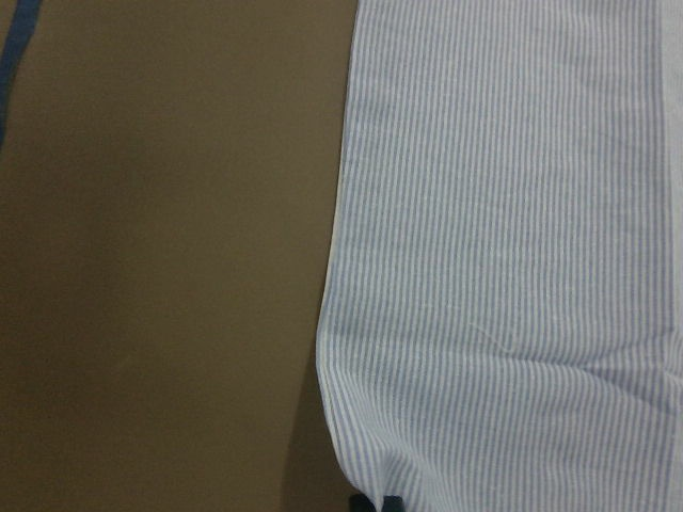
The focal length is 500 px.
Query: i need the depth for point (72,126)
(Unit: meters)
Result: 0.197 meters.
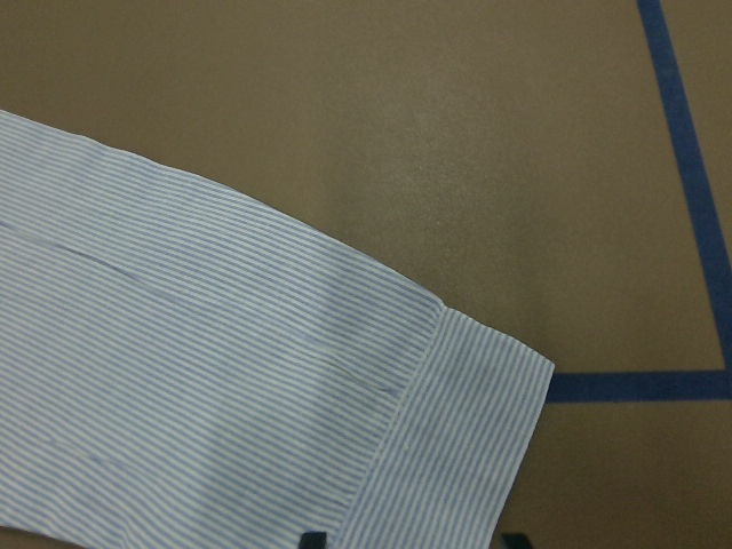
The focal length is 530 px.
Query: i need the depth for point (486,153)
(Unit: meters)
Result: 0.219 meters.
